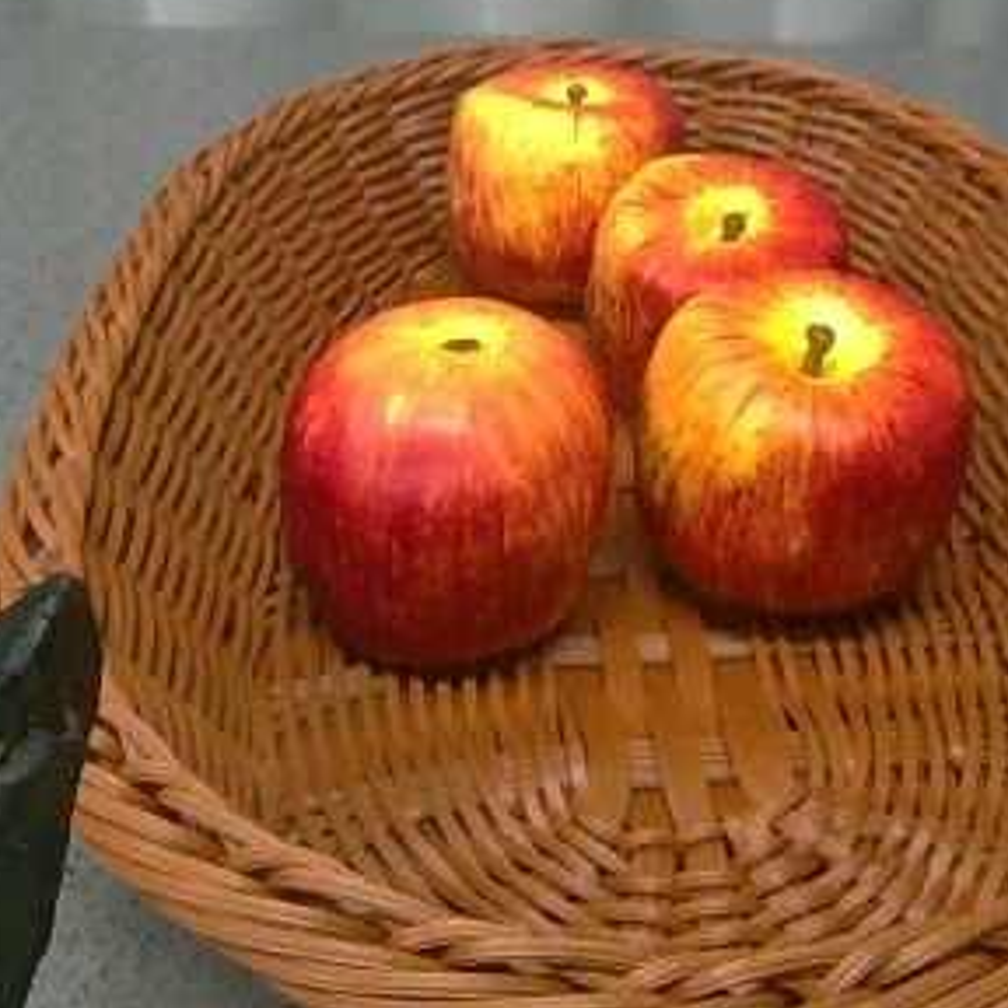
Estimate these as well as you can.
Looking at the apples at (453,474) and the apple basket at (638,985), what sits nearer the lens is the apple basket.
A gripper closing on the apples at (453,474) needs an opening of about 2.5 in.
